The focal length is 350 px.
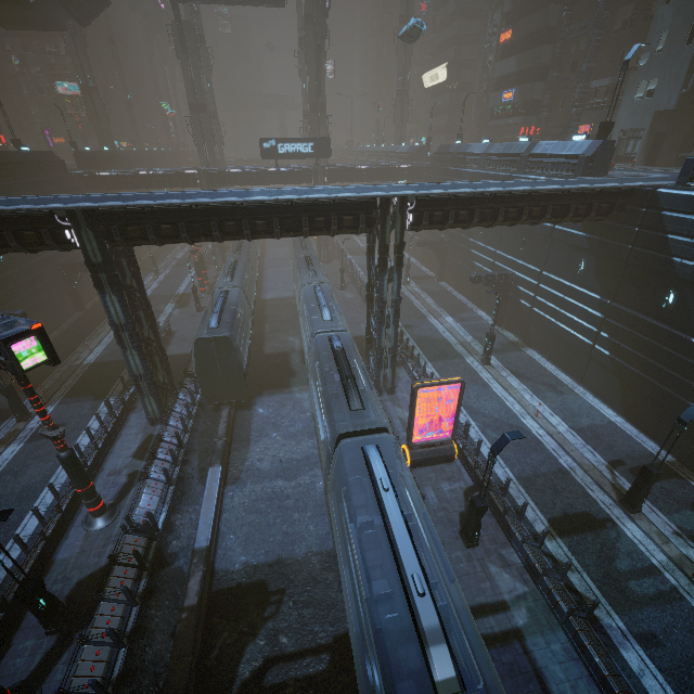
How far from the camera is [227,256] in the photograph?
52312 mm

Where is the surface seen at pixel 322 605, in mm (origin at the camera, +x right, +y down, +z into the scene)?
(-922, 9771, 13109)

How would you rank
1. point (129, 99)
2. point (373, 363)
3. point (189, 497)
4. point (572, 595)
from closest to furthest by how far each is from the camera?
point (572, 595)
point (189, 497)
point (373, 363)
point (129, 99)

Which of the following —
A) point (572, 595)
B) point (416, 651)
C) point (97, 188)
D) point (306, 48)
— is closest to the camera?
point (416, 651)

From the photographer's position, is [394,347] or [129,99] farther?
[129,99]

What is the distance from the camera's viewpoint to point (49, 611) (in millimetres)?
11102

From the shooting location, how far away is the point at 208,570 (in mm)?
14055

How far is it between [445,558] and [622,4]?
48.2 meters

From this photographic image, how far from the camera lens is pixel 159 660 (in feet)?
38.0

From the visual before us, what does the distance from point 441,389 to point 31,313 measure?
33197 millimetres

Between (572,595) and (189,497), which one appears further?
(189,497)

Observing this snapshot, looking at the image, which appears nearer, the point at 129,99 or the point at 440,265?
the point at 440,265

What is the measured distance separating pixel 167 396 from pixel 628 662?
2427 cm

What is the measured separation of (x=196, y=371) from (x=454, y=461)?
15339 mm

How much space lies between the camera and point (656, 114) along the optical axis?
93.4ft

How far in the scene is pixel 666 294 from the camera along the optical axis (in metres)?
17.3

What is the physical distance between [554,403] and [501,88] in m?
41.3

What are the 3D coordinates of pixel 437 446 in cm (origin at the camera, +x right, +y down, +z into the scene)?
(452, 495, 1731)

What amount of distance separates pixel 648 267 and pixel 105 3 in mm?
55222

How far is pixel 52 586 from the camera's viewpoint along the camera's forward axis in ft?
42.1

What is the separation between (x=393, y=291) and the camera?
19.0m

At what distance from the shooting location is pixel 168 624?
12.5 m

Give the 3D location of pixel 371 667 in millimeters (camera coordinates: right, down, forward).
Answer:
(610, 8008, 8672)
